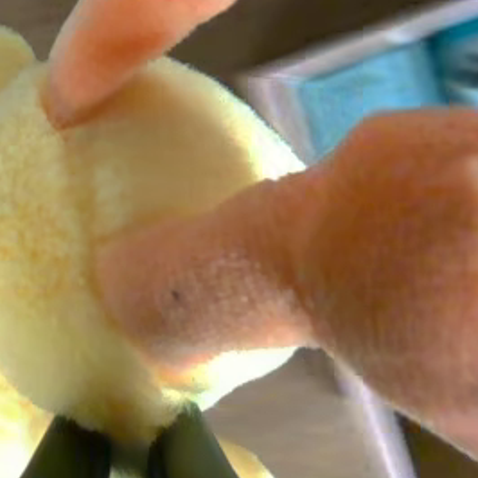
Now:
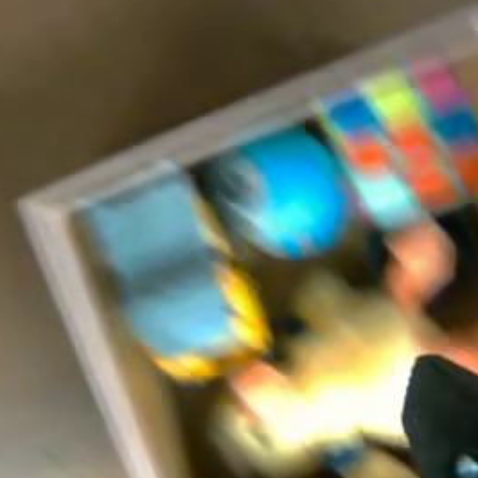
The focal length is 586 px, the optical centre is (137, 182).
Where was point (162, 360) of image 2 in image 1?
hidden
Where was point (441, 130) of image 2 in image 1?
out of view
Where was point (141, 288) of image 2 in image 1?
hidden
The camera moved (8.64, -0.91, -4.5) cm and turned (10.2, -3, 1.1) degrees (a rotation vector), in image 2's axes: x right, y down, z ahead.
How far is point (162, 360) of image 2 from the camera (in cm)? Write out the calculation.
Match in image 1: hidden, so can't triangulate
Estimated depth: about 27.1 cm
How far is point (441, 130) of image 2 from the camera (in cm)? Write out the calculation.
Match in image 1: out of view, so can't triangulate
Estimated depth: about 25.0 cm
